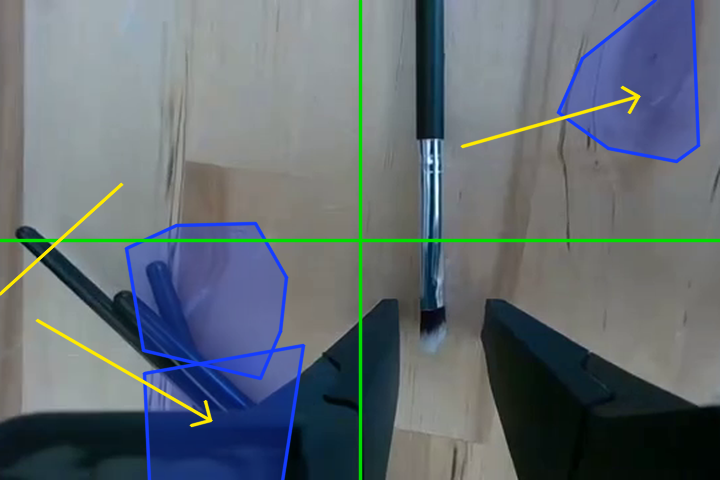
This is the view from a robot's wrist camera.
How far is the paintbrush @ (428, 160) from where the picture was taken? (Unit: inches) 4.0 in.
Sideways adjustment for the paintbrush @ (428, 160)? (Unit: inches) Left: 0.2 in.
